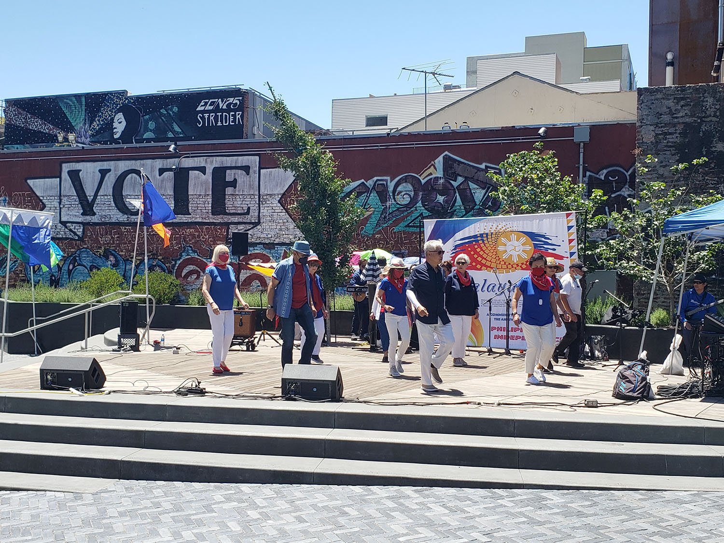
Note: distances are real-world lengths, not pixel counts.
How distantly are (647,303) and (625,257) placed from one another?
1.45 metres

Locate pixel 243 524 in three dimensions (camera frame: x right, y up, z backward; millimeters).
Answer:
(-911, -1952, -5766)

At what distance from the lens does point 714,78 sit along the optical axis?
2089 cm

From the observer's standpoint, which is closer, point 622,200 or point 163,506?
point 163,506

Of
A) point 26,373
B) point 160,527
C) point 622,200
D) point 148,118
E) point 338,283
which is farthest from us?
point 148,118

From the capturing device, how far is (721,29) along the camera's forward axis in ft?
66.3

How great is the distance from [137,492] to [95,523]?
90 cm

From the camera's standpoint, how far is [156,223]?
1590 centimetres

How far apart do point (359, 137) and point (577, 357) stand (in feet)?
45.5

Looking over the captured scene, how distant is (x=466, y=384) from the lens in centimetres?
989

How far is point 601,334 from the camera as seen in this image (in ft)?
44.3

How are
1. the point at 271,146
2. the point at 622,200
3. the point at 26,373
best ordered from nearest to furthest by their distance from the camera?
the point at 26,373
the point at 622,200
the point at 271,146

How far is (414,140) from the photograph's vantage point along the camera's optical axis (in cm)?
2345

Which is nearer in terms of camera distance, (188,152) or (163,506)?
(163,506)

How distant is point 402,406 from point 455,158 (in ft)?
52.2

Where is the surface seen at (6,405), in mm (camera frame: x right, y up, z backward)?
(-4101, -1542, -8617)

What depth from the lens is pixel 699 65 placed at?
22.8 m

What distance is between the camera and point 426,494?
21.2ft

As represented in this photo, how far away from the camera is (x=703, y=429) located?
7.30 m

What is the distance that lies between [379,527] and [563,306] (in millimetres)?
5610

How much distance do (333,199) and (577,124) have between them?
8695mm

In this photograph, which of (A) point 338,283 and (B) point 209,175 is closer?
(A) point 338,283

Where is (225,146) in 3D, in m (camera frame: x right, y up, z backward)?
(-4.74, 4.34, -25.95)
